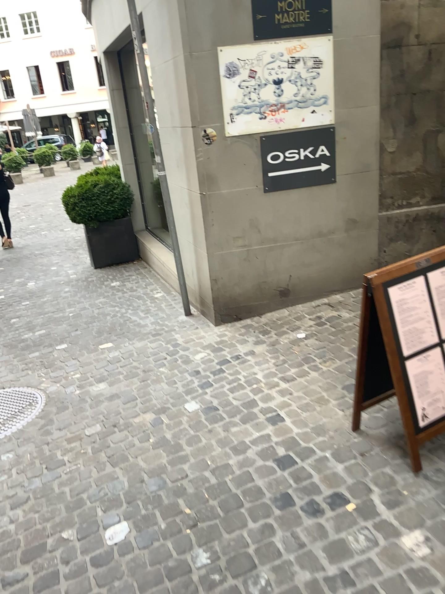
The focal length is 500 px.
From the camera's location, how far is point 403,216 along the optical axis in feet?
13.1

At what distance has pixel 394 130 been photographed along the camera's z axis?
377 cm

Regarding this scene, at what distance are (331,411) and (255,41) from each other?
244 cm

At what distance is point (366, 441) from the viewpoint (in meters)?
2.31

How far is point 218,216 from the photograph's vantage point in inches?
146

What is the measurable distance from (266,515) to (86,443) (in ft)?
3.79

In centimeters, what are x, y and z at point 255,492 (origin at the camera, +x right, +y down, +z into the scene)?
(14, 86, 212)

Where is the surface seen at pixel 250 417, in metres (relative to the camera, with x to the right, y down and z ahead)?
(0.15, 0.68, 2.66)

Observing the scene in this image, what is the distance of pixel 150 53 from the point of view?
3.95m

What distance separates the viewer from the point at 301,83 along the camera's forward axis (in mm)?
3467

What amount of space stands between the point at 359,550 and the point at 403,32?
3.39 metres

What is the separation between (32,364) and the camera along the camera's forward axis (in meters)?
3.86

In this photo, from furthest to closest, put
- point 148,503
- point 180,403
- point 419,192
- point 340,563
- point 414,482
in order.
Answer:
point 419,192, point 180,403, point 148,503, point 414,482, point 340,563

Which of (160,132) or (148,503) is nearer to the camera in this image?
(148,503)

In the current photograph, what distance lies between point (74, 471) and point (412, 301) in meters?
1.78

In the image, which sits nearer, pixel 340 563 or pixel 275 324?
pixel 340 563

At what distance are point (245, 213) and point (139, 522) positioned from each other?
7.63ft

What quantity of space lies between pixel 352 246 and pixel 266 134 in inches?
43.9

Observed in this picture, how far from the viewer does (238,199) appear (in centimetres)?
368

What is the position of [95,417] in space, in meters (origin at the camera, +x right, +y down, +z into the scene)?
(-0.75, 0.75, 2.93)

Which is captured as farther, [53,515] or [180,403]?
[180,403]

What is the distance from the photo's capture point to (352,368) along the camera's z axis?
2982mm

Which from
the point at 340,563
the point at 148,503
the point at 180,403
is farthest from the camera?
the point at 180,403
